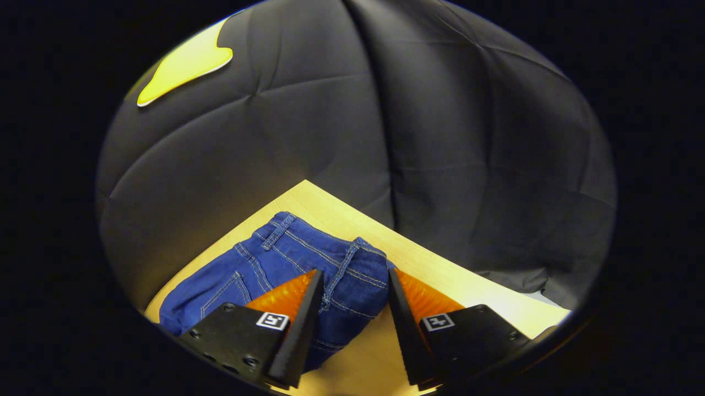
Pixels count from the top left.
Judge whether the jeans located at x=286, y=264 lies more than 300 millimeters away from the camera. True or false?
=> false
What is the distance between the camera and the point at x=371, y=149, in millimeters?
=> Depth: 398 millimeters.
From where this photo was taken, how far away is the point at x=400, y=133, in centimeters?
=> Roughly 36.5 centimeters.
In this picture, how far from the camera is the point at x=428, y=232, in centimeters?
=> The camera is 48.6 centimeters from the point at x=428, y=232.
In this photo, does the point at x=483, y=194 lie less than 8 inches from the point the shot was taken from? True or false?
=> false
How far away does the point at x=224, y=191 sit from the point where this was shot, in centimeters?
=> The depth is 24.6 centimeters.
